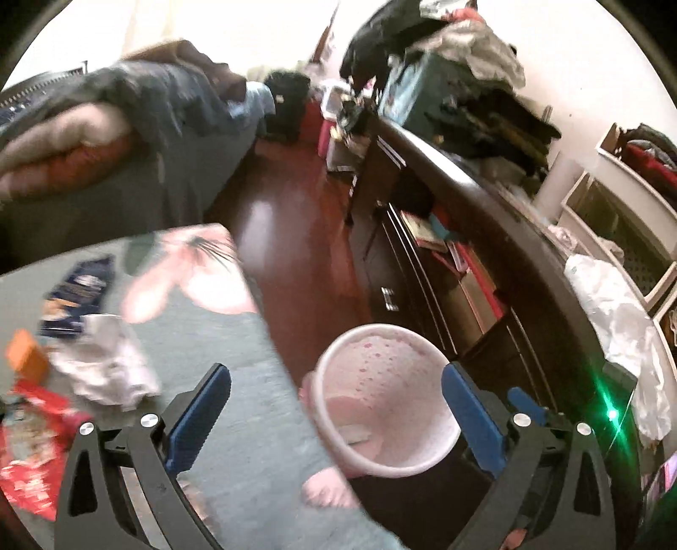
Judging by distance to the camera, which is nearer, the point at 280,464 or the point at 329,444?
the point at 280,464

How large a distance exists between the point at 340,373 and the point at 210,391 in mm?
378

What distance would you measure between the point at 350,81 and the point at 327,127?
766 mm

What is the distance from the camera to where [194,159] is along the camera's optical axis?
2.028 ft

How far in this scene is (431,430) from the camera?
13.80 inches

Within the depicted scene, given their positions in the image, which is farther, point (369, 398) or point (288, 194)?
point (288, 194)

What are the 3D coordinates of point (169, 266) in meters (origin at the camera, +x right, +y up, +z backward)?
(-0.182, 0.027, -0.245)

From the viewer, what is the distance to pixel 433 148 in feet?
1.970

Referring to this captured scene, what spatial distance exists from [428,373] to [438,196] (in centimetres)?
42.5

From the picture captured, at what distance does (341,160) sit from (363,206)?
91.0cm

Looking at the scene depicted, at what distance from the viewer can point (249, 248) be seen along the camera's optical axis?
1.100 metres

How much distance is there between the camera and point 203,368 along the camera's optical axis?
0.608 feet

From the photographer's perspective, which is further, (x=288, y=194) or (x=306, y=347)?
(x=288, y=194)

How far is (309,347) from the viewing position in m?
0.858

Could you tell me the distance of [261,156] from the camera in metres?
1.868

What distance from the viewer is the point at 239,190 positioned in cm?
142.2

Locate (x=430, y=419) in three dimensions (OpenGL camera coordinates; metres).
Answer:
(0.157, -0.210, -0.364)

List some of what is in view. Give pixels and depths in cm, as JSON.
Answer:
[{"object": "tabletop", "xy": [237, 381], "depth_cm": 18.8}]
